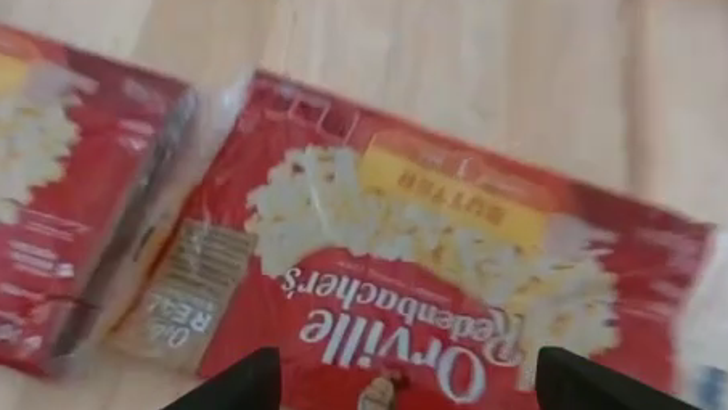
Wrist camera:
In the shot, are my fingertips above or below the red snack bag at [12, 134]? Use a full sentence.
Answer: In the shot, the fingertips are below the red snack bag at [12, 134].
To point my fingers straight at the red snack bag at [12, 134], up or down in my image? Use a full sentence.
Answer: Judging by the wrist camera, the tool tip reaches alignment with the red snack bag at [12, 134] by moving up.
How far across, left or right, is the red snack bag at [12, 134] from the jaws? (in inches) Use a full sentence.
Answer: The left/right displacement of the red snack bag at [12, 134] relative to the tool tip is 4.7 inches left.
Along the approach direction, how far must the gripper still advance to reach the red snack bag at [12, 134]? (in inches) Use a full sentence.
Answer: Only counting the approach direction, the red snack bag at [12, 134] is forward of the fingertip plane by 2.7 inches.
